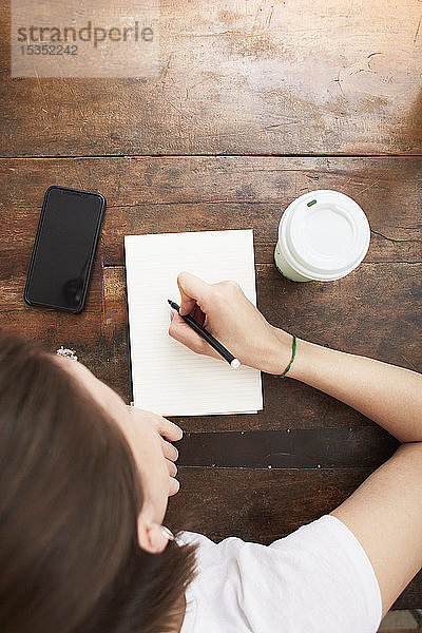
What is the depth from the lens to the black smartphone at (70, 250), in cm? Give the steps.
Edge pixels: (77, 189), (51, 309)
Physical size across the view ≈ 20.2 cm
Size in pixels = √((77 - 51)² + (309 - 189)²) = 123 px
Focal length ≈ 540 px
Distance from the camera = focal length × physical size / size in pixels = 540 × 20.2 / 123 = 88.7 cm
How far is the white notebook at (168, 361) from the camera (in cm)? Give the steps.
Edge pixels: (193, 232), (193, 416)
Physical size across the view ≈ 30.4 cm
Size in pixels = 416 - 232 = 184 px
Distance from the camera = focal length × physical size / size in pixels = 540 × 30.4 / 184 = 89.2 cm
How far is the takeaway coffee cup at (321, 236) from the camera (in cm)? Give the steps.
Edge pixels: (277, 235), (370, 235)
Physical size across the view ≈ 13.3 cm
Size in pixels = 370 - 277 = 93 px
Distance from the camera = focal length × physical size / size in pixels = 540 × 13.3 / 93 = 77.2 cm
